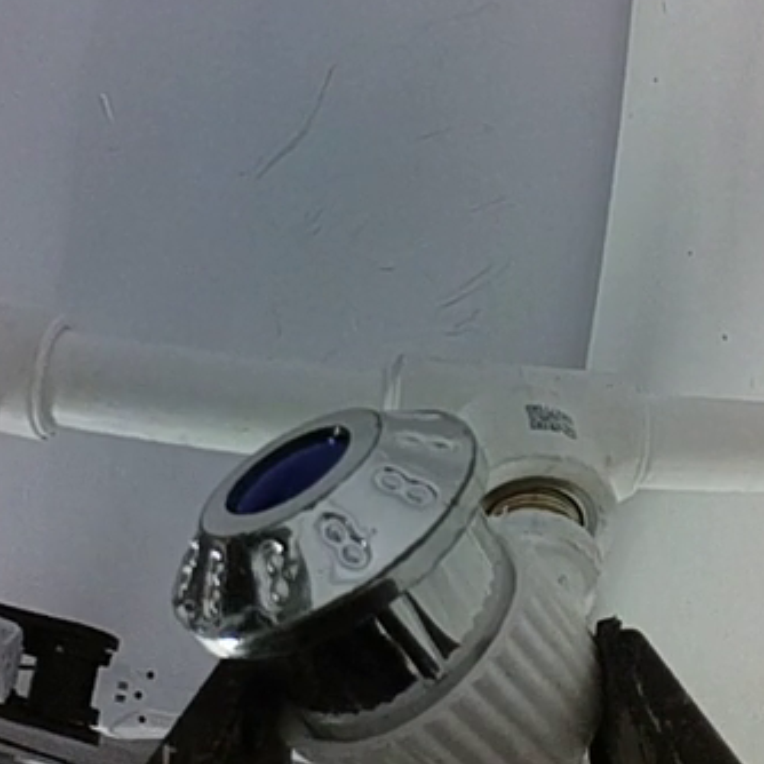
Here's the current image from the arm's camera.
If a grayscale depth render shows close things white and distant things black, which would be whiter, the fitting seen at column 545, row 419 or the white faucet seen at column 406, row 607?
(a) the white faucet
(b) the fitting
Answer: (a)
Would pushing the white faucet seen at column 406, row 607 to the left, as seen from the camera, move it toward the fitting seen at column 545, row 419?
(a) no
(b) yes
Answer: (a)
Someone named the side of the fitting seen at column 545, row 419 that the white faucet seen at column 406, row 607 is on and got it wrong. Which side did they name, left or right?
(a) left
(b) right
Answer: (b)
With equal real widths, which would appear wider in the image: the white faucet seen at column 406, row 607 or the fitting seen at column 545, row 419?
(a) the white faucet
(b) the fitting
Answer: (a)
